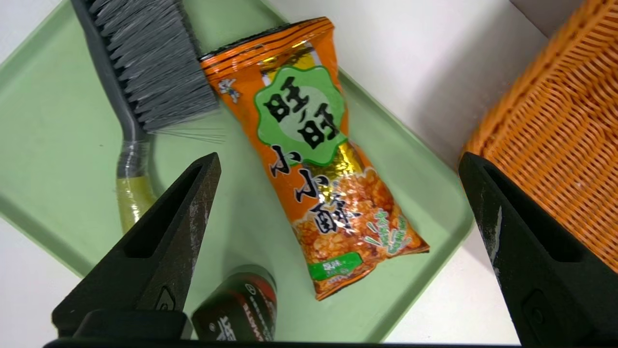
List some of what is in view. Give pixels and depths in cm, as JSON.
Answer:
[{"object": "long orange snack bag", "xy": [309, 159], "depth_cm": 22.7}, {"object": "black tube", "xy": [238, 309], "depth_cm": 19.3}, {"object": "grey-bristled brush", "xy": [150, 73], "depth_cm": 22.6}]

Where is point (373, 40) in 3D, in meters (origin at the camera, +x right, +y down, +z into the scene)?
(0.057, -0.124, 0.286)

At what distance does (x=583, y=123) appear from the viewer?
0.296 meters

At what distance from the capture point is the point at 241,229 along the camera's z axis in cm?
27.0

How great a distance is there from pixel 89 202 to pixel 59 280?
0.224ft

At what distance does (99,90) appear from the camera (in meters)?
0.259

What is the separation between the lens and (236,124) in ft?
0.885

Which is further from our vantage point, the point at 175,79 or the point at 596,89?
the point at 596,89

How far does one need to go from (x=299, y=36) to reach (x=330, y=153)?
9.5 cm

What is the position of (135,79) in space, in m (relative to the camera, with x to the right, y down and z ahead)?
(-0.128, -0.070, 0.226)

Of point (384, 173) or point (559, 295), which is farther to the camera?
point (384, 173)

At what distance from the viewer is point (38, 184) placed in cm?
25.3

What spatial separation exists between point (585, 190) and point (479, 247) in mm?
116

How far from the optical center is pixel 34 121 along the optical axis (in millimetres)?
253

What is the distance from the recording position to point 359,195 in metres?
0.229

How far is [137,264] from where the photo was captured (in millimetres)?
69

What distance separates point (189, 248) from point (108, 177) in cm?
21.6

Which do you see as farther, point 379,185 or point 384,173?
point 384,173
